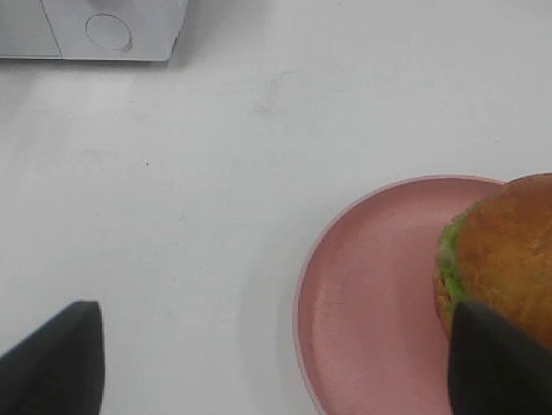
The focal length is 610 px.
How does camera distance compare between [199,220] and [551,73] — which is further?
[551,73]

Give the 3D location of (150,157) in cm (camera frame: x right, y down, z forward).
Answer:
(-9.6, -3.8, 46.8)

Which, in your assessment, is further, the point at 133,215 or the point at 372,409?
the point at 133,215

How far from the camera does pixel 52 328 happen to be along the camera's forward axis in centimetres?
10.2

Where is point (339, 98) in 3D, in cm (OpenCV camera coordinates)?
(5.2, -9.0, 50.3)

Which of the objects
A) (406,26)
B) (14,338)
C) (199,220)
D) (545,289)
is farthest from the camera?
(406,26)

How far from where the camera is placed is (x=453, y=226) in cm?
36.3

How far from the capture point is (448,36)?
550mm

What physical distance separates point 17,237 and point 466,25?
422mm

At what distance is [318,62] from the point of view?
532mm

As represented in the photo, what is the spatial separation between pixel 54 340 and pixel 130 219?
343 millimetres

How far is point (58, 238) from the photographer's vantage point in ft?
1.40

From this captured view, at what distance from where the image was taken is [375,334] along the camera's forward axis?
0.37 meters

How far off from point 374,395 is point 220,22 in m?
0.37

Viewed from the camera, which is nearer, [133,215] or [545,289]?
[545,289]

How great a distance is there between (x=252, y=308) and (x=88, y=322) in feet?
0.93

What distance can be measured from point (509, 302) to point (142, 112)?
321mm

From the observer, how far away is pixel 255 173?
454 millimetres

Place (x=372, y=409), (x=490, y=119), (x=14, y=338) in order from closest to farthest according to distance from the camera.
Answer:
(x=372, y=409) → (x=14, y=338) → (x=490, y=119)

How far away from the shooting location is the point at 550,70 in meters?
0.52

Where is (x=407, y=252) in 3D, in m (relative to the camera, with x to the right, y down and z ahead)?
(0.085, 0.029, 0.397)

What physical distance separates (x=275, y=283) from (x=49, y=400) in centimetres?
30.7

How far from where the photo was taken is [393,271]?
0.39m
